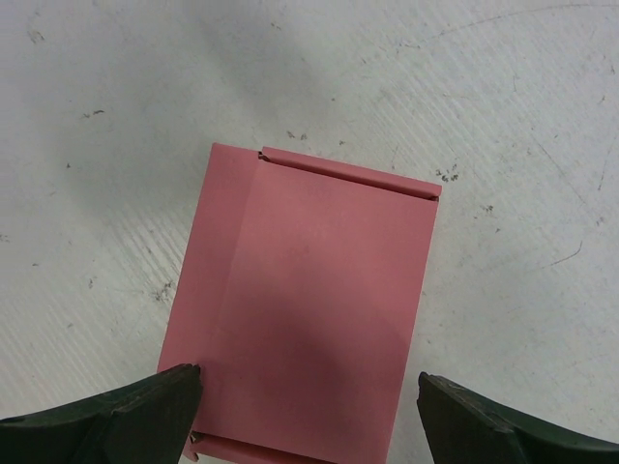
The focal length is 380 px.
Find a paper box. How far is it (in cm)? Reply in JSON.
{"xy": [297, 299], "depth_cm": 15.3}
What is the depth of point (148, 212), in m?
0.183
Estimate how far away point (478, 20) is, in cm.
19.5
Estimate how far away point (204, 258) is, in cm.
15.5
